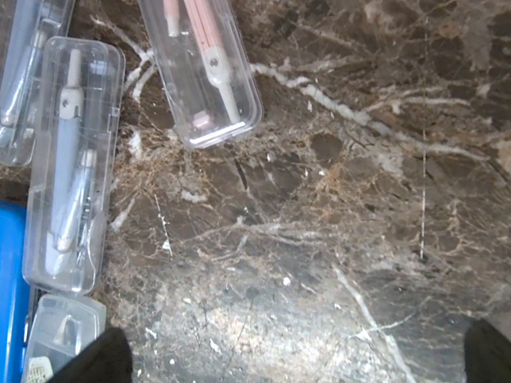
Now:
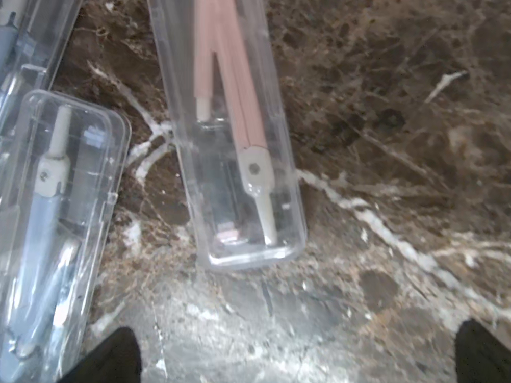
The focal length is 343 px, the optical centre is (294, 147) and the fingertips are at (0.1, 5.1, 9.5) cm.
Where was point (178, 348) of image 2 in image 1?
[178, 228]
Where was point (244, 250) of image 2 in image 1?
[215, 130]
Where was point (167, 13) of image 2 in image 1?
out of view
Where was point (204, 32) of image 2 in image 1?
out of view
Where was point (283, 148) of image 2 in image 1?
[235, 45]
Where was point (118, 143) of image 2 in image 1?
[116, 68]
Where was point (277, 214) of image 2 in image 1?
[236, 97]
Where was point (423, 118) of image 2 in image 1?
[342, 1]
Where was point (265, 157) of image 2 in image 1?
[222, 53]
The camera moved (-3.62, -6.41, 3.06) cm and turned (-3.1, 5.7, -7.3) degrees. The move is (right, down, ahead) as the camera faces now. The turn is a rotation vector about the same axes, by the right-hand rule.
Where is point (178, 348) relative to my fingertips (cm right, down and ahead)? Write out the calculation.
Match in image 1: (178, 228)
Lens distortion: small
Corrected for the turn = (178, 228) rotated by (3.1, -5.7, 7.3) degrees = (131, 194)
Shift in y = 194 − 348 = -154 px
Pixels from centre = 194 − 147 = 47 px
Depth = (focal length × move down − pixels from centre × move ahead) / shift = (343 × (-6.41) − 47 × 3.06) / (-154) = (-2198.63 − 143.82) / (-154) = -2342.45 / (-154) = 15.2 cm
Right of the camera ≈ -5.1 cm
Down from the camera ≈ 8.3 cm
Offset = (right, down, depth) − fingertips = (-5.1, 8.3, 15.2) − (0.1, 5.1, 9.5) = (-5.2, 3.2, 5.7) cm
Between the fingers? no
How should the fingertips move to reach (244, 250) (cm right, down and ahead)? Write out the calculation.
Match in image 1: (215, 130)
Lens distortion: small
Corrected for the turn = (215, 130) rotated by (3.1, -5.7, 7.3) degrees = (182, 98)
Shift in y = 98 − 250 = -152 px
Pixels from centre = 98 − 147 = -49 px
Depth = (focal length × move down − pixels from centre × move ahead) / shift = (343 × (-6.41) − (-49) × 3.06) / (-152) = (-2198.63 − (-149.94)) / (-152) = -2048.69 / (-152) = 13.5 cm
Right of the camera ≈ -2.0 cm
Down from the camera ≈ 3.8 cm
Offset = (right, down, depth) − fingertips = (-2.0, 3.8, 13.5) − (0.1, 5.1, 9.5) = (-2.1, -1.3, 4.0) cm
Between the fingers? no
